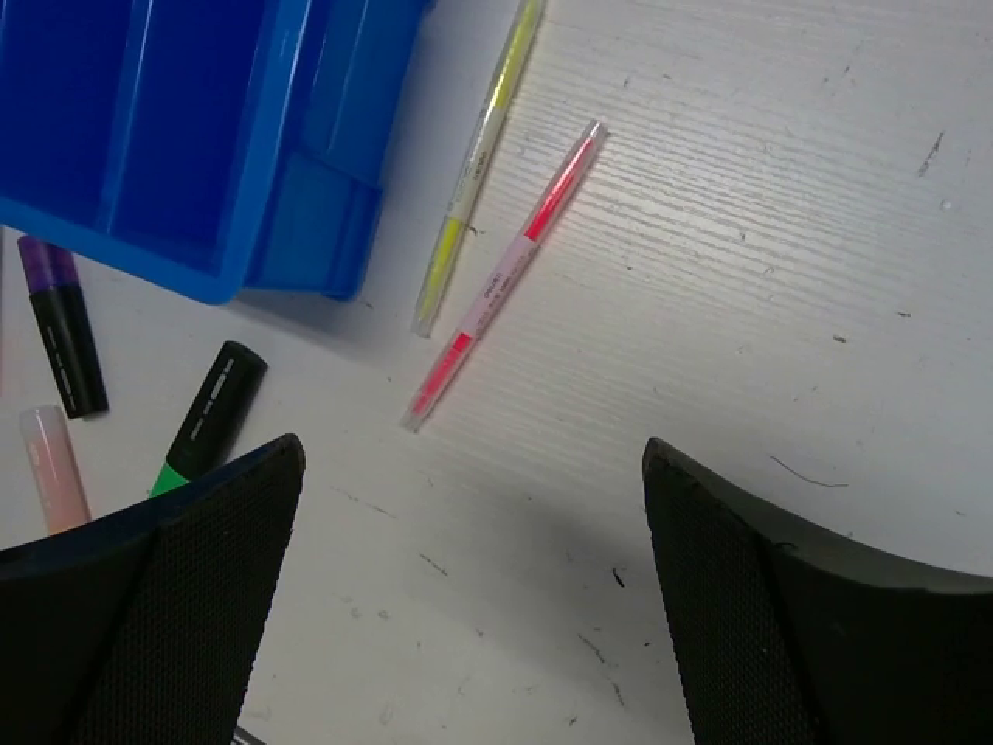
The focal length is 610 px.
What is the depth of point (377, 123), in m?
0.257
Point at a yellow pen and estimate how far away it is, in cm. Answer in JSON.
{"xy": [432, 286], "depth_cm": 26.7}
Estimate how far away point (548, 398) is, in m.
0.259
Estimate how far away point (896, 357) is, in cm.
21.5
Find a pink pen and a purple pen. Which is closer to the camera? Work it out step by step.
Pink pen: at (553, 202), depth ≈ 24.7 cm
Purple pen: at (50, 270), depth ≈ 33.5 cm
Comparison: 24.7 < 33.5
Closer: pink pen
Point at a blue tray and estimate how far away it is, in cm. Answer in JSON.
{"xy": [194, 143], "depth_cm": 27.3}
